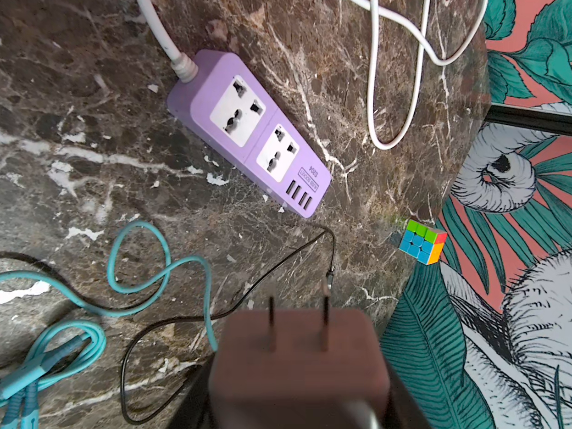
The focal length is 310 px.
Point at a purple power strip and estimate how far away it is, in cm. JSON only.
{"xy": [224, 105], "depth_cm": 19.9}
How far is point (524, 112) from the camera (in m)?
0.73
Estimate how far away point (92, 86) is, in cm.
17.2
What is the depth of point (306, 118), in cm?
30.0
